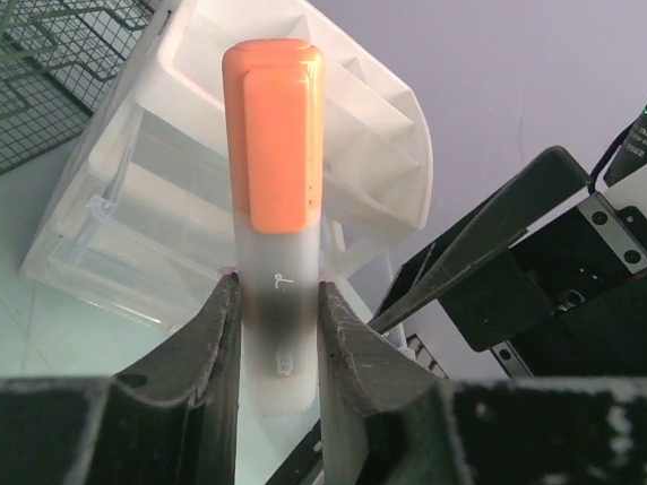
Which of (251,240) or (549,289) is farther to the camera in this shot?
(549,289)

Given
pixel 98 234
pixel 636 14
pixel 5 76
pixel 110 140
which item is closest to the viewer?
pixel 98 234

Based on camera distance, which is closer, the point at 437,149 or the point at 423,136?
the point at 423,136

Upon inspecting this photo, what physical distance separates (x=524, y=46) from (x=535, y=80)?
0.043 meters

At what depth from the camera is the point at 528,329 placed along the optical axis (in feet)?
0.797

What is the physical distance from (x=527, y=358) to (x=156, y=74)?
0.819 feet

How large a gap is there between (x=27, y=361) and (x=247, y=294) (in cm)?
29.5

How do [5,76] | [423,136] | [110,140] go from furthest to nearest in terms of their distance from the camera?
[5,76]
[423,136]
[110,140]

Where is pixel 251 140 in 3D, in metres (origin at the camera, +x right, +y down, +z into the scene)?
(-0.017, -0.024, 0.111)

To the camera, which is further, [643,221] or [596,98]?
[596,98]

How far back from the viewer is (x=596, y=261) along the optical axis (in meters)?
0.219

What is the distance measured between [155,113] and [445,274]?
191 millimetres

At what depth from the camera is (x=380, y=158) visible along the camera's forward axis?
393 millimetres

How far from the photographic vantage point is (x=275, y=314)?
0.138 m

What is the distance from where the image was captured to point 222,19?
396mm

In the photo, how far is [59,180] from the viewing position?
44.3 cm

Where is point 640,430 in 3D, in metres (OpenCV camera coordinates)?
(0.021, 0.012, 0.033)

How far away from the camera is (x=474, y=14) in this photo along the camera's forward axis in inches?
24.11

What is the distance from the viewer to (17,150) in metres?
0.438

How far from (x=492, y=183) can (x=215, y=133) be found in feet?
1.505

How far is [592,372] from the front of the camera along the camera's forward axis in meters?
0.229

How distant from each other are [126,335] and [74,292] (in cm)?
5.7

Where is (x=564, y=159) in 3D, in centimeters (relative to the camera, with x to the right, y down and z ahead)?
(9.8, -3.4, 20.3)
